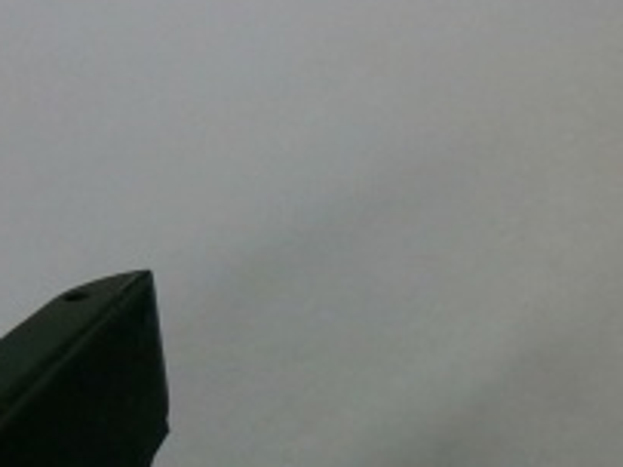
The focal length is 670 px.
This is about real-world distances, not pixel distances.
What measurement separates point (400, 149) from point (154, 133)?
7.9 centimetres

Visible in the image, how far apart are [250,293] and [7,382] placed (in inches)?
4.47

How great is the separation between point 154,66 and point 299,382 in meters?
0.13

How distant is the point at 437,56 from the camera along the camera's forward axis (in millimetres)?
224

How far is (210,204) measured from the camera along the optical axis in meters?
0.20

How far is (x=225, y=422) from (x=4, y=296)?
0.07 m

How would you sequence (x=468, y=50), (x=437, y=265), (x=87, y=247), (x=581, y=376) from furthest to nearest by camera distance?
1. (x=468, y=50)
2. (x=87, y=247)
3. (x=437, y=265)
4. (x=581, y=376)

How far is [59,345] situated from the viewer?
75 millimetres

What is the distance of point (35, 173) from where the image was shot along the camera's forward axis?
219 mm

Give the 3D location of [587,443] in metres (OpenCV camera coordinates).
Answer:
(0.064, 0.049, 0.145)

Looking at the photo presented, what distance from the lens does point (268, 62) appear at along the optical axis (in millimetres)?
233

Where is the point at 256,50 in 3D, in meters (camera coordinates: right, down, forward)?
(-0.018, -0.064, 0.238)

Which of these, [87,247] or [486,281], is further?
[87,247]

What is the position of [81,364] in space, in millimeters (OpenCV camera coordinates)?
(-25, 14, 76)

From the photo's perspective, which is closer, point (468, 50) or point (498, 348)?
point (498, 348)

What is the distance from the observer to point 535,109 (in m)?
0.20

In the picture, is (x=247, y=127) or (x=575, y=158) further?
(x=247, y=127)

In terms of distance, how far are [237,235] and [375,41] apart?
0.291 feet

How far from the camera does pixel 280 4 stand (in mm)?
251

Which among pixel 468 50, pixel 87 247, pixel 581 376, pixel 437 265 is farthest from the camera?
pixel 468 50

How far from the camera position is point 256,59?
23.5cm

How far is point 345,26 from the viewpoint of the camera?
0.785 ft

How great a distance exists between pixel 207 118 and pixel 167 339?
79 millimetres
